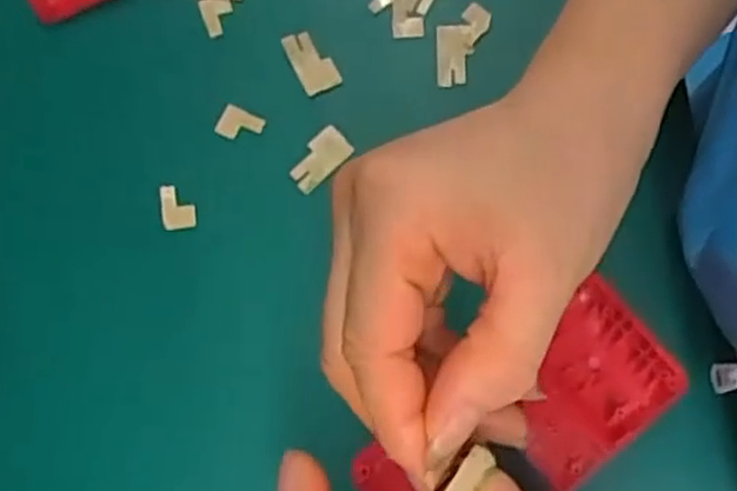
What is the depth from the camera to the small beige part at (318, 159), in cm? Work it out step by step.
Opposite edges: (294, 182), (344, 135)
Actual size across the view ~ 2.8 cm
Size in the image = sqrt((344 - 294)**2 + (182 - 135)**2) = 69 px
Focal length ~ 830 px
Distance from the camera = focal length * actual size / size in the image = 830 * 2.8 / 69 = 33.7 cm
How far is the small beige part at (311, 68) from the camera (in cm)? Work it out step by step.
Opposite edges: (295, 33), (325, 92)
Actual size across the view ~ 2.8 cm
Size in the image = sqrt((325 - 295)**2 + (92 - 33)**2) = 66 px
Distance from the camera = focal length * actual size / size in the image = 830 * 2.8 / 66 = 35.2 cm
